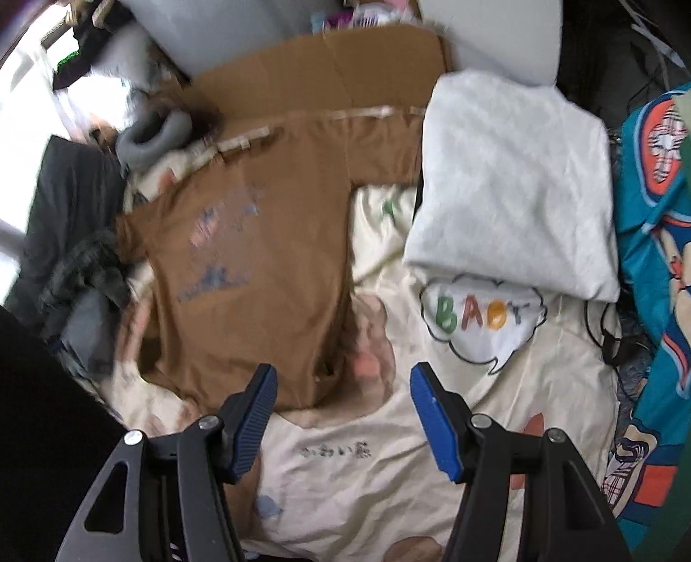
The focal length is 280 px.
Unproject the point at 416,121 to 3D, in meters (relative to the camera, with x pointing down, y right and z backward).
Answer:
(-0.299, 0.133, -0.444)

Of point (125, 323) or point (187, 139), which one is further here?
point (187, 139)

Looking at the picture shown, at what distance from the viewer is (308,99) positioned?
584 mm

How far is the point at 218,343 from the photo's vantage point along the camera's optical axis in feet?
1.414

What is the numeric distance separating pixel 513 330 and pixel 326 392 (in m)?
0.255

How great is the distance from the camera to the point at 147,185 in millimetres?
685

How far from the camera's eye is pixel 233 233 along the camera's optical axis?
1.716 ft

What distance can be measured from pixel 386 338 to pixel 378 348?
0.059 feet

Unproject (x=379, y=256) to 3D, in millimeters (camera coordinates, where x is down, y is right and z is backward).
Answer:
(-34, 47, -381)

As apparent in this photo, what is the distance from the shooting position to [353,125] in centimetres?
51.6

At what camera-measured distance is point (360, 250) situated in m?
0.409

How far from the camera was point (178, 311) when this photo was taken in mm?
496

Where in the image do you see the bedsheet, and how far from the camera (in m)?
[369,494], 0.280 m

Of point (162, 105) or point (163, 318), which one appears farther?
point (162, 105)

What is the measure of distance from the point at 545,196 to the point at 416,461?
360 mm

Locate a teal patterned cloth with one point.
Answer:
[656, 260]

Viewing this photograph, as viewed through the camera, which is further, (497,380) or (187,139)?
(187,139)

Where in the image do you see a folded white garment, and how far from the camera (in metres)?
(512, 188), 0.263 metres

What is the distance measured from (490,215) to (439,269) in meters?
0.099

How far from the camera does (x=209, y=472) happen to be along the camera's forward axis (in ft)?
0.165
